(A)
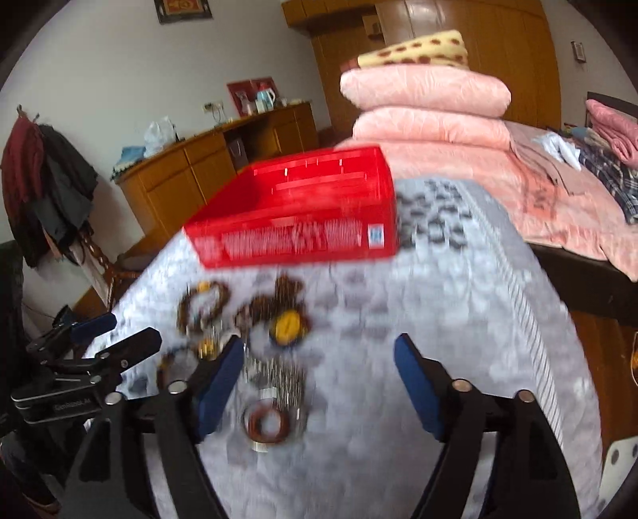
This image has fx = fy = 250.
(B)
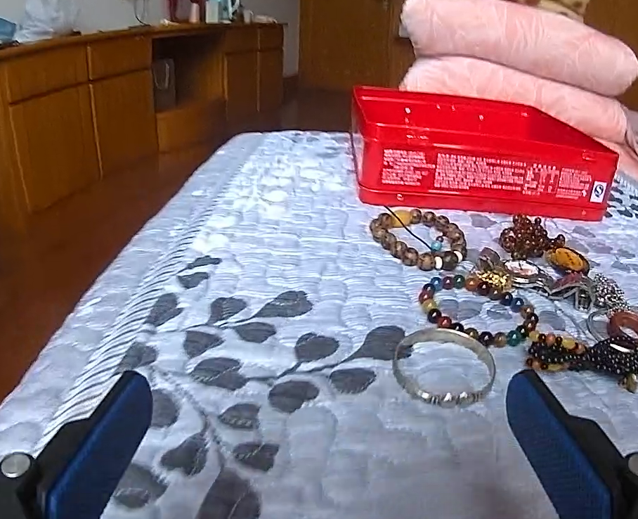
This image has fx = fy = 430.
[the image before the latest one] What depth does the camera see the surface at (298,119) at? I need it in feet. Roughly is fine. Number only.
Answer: 8
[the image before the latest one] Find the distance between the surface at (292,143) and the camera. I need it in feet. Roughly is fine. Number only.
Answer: 8
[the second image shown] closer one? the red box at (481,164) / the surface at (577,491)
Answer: surface at (577,491)
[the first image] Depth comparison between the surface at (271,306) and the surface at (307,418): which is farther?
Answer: surface at (271,306)
